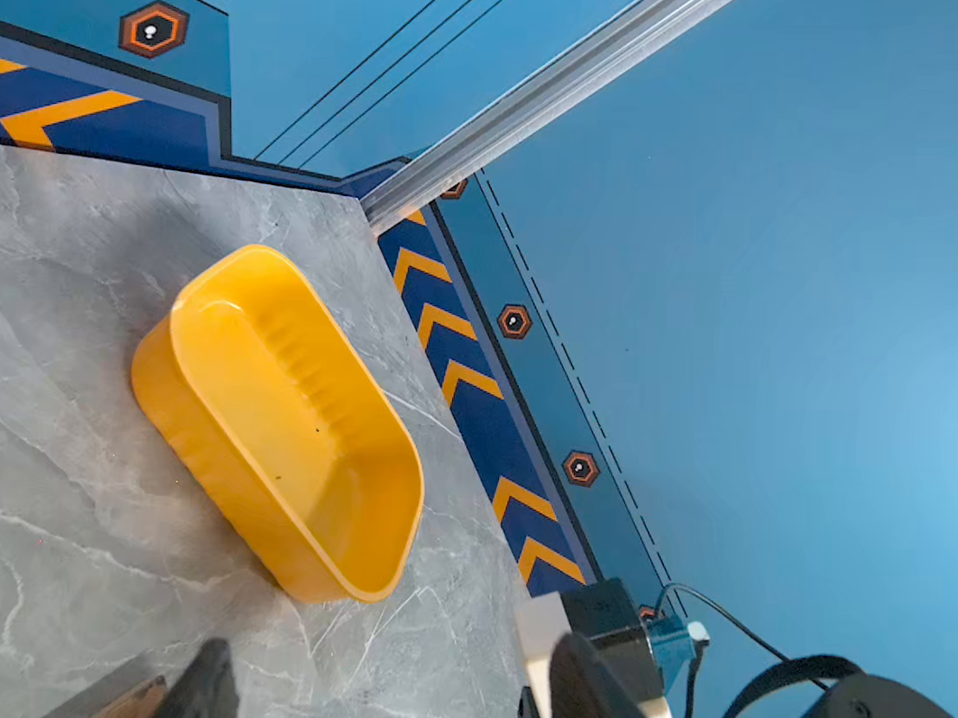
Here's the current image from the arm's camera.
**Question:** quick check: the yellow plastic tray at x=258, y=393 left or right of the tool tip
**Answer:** left

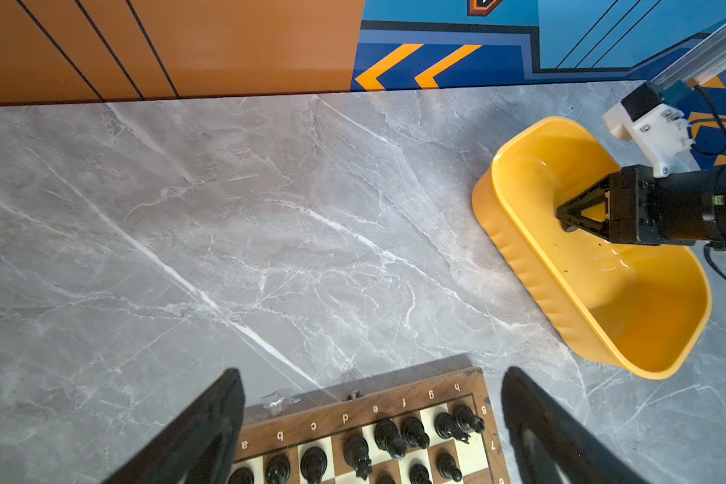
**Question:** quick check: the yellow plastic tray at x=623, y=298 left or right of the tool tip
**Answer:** right

